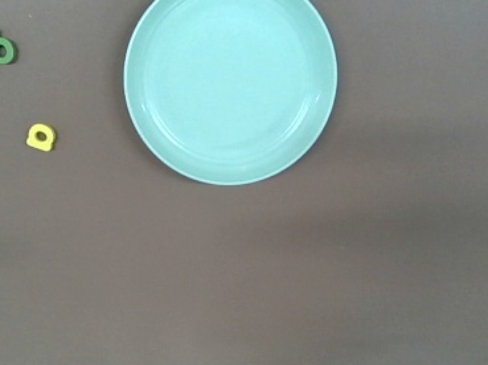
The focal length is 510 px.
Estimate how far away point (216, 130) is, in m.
0.51
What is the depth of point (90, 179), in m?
0.53
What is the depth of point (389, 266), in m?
0.57
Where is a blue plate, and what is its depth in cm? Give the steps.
Position in the image: (232, 57)
Endpoints: (124, 76), (336, 76)
Apparent size = 336 - 124 = 212 px
Physical size: about 19.6 cm
Distance from the camera = focal length * physical size / apparent size = 510 * 19.6 / 212 = 47.2 cm
